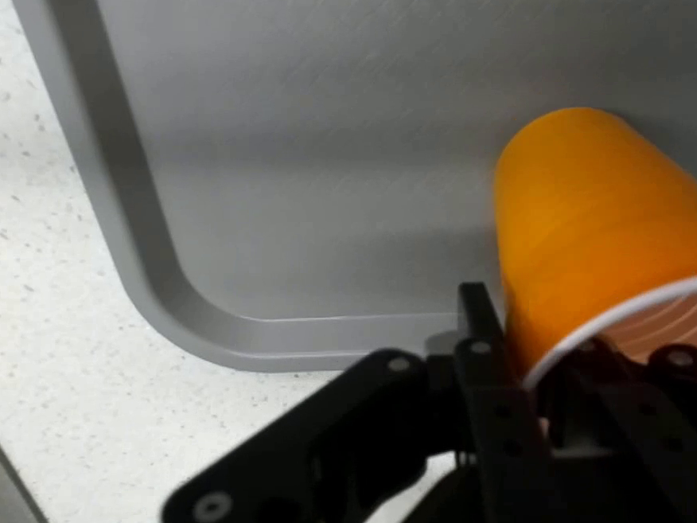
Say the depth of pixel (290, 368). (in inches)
The camera is 11 in from pixel (290, 368).
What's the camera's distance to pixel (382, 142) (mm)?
Estimated at 227 mm.
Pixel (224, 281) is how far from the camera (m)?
I'd estimate 0.27 m.
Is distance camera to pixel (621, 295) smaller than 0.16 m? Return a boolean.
True
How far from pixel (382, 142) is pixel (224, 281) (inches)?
It's about 4 in.
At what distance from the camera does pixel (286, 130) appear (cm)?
It's roughly 23 cm from the lens.
